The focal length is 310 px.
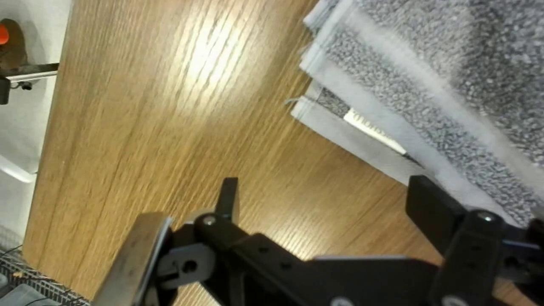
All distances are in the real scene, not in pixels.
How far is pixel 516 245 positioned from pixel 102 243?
0.292 m

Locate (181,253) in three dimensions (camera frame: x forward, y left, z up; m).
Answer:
(0.109, 0.032, -0.035)

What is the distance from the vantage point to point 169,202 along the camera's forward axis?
242 mm

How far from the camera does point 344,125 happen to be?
0.601ft

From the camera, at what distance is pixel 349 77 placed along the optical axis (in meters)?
0.167

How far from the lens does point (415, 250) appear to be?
208 millimetres

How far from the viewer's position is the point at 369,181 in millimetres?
197

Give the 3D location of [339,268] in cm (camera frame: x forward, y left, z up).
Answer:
(9.1, -1.9, -3.3)

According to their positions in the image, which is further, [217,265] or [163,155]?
[163,155]

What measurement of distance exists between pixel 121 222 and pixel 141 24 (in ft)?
0.528

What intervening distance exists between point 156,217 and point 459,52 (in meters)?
0.152

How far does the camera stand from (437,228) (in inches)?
5.30

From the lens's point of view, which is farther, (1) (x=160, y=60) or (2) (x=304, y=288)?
(1) (x=160, y=60)

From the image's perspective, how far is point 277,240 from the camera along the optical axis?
0.753 feet

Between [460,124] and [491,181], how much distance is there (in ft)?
0.115

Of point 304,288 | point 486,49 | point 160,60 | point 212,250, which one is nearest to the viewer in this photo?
point 304,288

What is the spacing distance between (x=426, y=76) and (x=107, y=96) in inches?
7.94

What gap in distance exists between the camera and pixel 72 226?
27.4 cm

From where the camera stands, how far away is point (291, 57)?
0.179m

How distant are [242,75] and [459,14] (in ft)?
0.373

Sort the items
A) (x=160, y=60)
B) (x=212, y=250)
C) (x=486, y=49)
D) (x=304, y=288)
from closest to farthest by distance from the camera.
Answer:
1. (x=304, y=288)
2. (x=212, y=250)
3. (x=486, y=49)
4. (x=160, y=60)

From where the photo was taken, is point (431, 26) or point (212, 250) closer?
point (212, 250)

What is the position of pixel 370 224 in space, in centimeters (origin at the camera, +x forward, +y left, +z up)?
(20.8, -6.5, -4.7)
